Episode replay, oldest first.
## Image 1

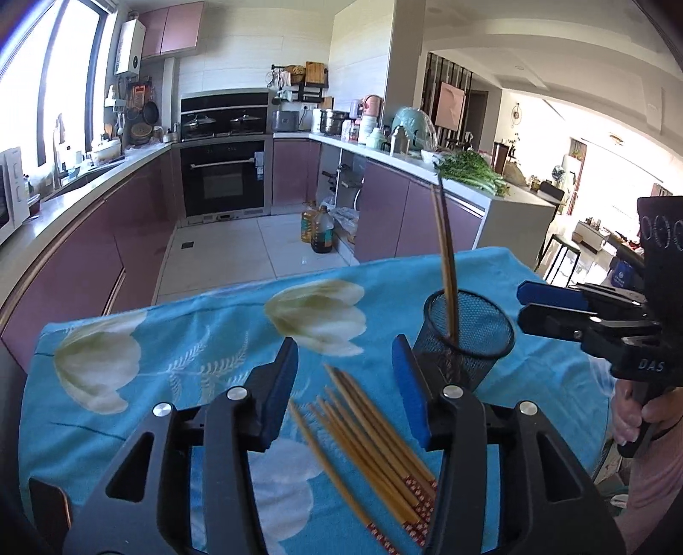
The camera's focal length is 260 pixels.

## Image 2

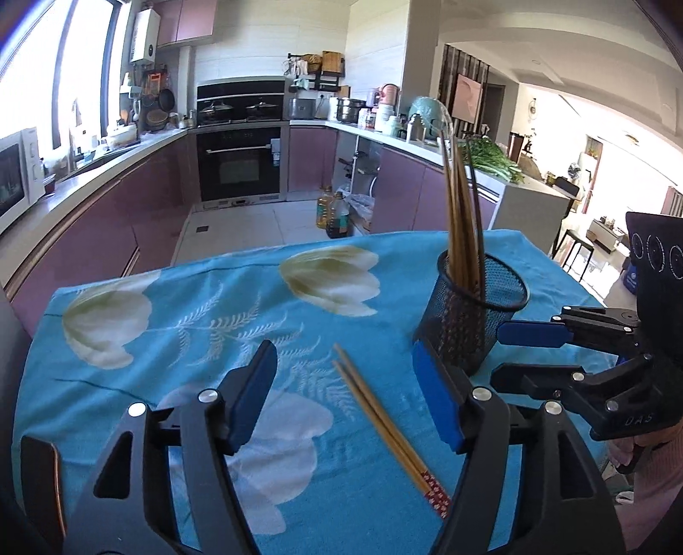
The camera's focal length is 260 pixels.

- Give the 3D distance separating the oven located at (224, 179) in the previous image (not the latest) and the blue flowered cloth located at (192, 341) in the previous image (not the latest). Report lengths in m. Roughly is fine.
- 2.2 m.
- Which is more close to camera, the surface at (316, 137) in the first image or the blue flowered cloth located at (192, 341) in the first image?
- The blue flowered cloth located at (192, 341) in the first image.
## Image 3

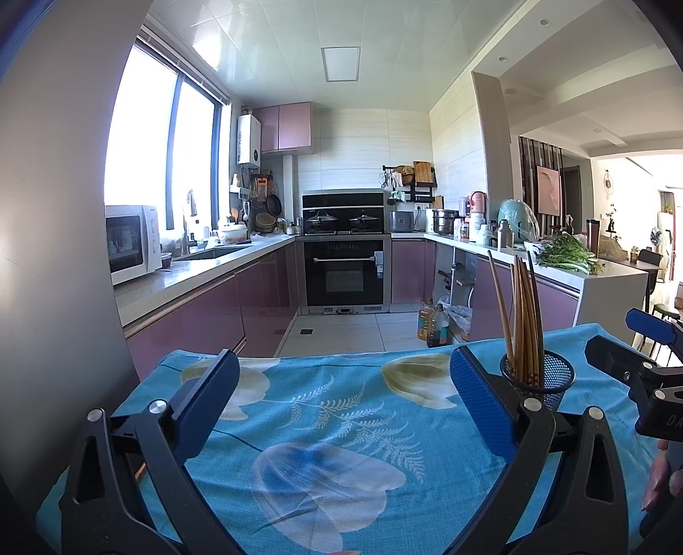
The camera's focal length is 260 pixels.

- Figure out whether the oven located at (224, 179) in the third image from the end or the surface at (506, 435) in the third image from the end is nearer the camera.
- The surface at (506, 435) in the third image from the end.
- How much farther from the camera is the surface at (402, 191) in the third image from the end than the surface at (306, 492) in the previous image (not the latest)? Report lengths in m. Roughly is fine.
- 1.0 m.
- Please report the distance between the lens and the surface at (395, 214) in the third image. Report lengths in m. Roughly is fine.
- 2.5 m.
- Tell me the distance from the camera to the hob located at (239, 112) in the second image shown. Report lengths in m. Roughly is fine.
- 2.0 m.
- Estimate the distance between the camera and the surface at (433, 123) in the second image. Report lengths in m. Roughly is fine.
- 1.5 m.
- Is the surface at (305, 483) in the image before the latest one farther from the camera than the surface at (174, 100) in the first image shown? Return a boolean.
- False
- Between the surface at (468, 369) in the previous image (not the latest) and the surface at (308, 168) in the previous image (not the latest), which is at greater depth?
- The surface at (308, 168) in the previous image (not the latest).
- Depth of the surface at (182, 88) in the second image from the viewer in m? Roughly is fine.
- 1.7 m.
